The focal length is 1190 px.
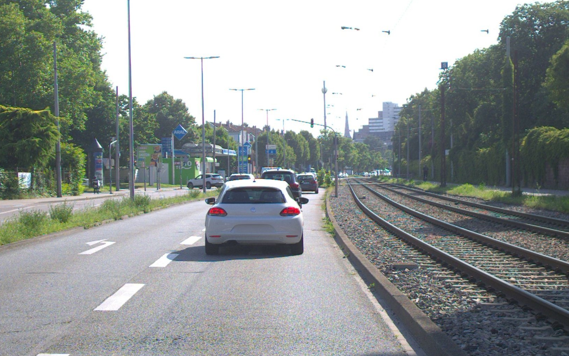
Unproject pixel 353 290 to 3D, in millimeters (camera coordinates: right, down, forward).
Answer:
(916, 1473, 15757)

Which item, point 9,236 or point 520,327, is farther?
point 9,236

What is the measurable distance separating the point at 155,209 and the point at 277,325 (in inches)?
1338

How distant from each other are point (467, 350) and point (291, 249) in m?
11.1

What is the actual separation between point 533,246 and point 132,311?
1185 centimetres

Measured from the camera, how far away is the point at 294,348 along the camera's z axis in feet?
34.4

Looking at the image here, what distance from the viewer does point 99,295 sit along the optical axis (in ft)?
48.8

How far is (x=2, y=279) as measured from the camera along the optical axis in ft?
56.4

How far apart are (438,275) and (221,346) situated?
645 cm

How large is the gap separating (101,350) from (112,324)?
74.9 inches

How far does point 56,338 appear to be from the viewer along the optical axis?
36.1ft

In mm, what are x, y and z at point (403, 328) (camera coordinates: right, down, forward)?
(1206, 1512, 12074)

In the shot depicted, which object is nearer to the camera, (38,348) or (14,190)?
(38,348)

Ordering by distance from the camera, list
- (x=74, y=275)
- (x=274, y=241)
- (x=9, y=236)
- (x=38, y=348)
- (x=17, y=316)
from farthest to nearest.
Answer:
(x=9, y=236)
(x=274, y=241)
(x=74, y=275)
(x=17, y=316)
(x=38, y=348)

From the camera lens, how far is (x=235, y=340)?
35.9ft

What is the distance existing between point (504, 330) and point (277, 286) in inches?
222

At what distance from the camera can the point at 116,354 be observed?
33.3ft

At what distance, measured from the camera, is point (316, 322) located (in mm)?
12274

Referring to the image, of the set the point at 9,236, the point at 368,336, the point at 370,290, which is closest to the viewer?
the point at 368,336

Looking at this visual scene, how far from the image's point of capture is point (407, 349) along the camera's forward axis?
10.5 meters

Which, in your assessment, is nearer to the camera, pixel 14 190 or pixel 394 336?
pixel 394 336

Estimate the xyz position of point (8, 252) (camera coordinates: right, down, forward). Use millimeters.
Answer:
(-5191, 1388, 22354)

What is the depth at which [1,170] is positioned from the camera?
242 ft
